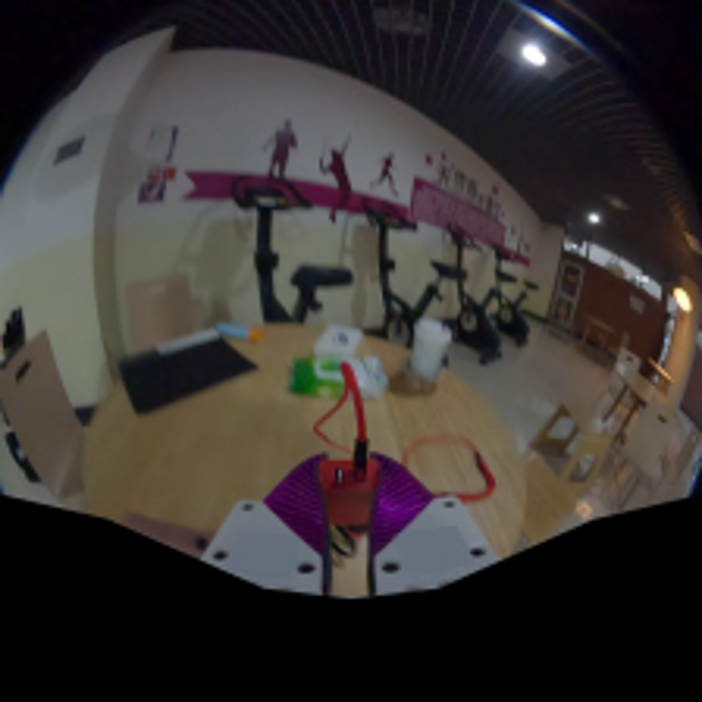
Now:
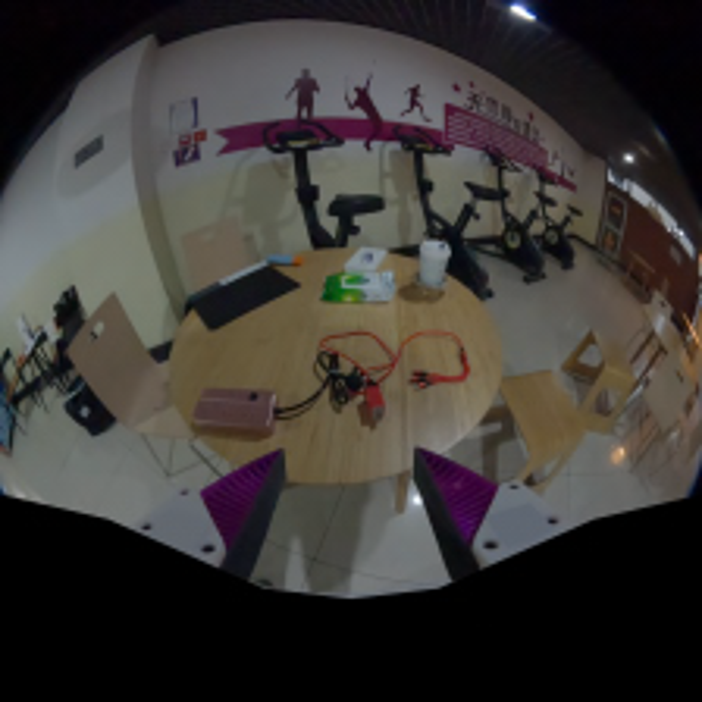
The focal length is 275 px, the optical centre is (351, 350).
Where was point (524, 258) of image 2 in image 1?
[480, 339]
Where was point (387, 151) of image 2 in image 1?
[351, 225]
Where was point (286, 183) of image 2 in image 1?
[245, 246]
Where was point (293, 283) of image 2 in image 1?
[248, 364]
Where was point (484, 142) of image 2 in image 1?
[447, 220]
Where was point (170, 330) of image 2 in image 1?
[104, 392]
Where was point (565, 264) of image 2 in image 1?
[519, 342]
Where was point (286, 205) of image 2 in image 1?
[242, 271]
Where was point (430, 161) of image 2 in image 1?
[394, 237]
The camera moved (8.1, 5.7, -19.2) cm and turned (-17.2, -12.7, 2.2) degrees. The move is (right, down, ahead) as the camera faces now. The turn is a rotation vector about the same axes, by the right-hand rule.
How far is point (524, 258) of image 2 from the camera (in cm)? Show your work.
Same point in image 1: (480, 339)
Lens distortion: too large to triangulate
Estimated depth ≈ 265.0 cm
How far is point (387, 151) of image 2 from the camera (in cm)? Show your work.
Same point in image 1: (351, 225)
Lens distortion: too large to triangulate
Estimated depth ≈ 202.0 cm
